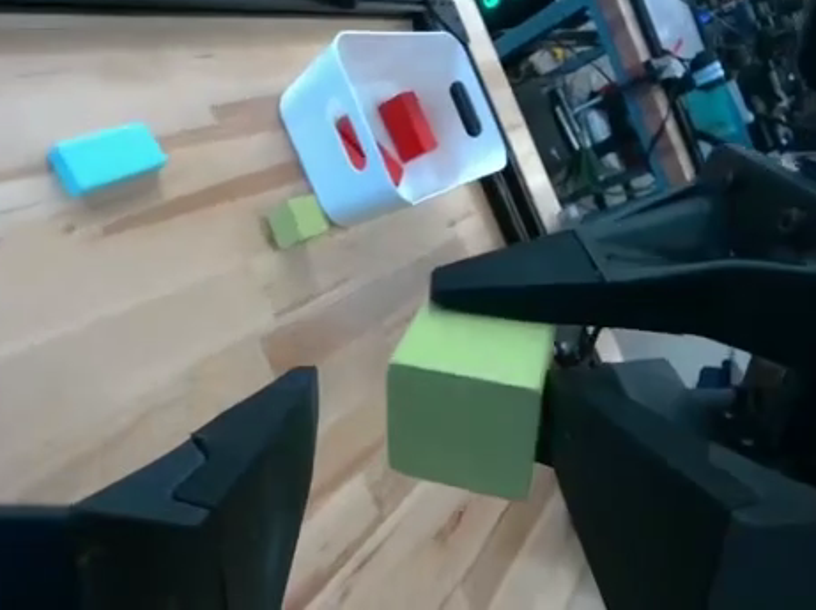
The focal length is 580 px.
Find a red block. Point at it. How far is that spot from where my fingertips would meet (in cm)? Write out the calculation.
Where the fingertips would meet: pixel (441, 397), depth ≈ 11.0 cm
Red block: pixel (402, 112), depth ≈ 53.7 cm
Forward = object depth - fingertip depth = 53.7 - 11.0 = 42.7 cm
Right of the fingertips ≈ 0.3 cm
Down from the fingertips ≈ -19.2 cm
Total distance = √(forward² + right² + down²) = √(42.7² + 0.3² + (-19.2)²) = 46.8 cm
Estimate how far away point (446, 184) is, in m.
0.569
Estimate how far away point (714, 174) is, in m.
0.139
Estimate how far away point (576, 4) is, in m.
1.447
